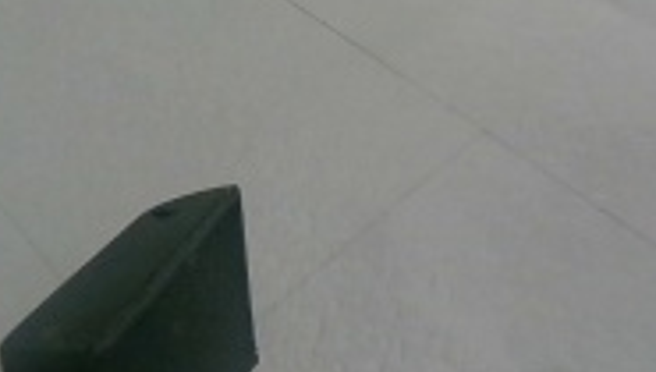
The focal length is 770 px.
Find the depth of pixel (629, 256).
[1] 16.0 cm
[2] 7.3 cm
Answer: 1
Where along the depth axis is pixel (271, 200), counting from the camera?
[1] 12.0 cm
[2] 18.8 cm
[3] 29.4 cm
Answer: 2
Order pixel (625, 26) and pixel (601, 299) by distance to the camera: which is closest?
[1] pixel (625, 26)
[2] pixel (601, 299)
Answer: 2
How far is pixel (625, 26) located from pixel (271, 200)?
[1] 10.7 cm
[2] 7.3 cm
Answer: 1
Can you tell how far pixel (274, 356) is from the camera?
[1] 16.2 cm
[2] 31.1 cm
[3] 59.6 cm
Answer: 1
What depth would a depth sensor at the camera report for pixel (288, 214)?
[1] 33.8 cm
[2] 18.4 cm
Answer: 2
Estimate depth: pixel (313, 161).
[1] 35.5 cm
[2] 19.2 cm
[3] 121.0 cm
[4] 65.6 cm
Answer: 2
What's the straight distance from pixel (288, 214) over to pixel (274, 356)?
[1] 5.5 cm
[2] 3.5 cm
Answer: 2
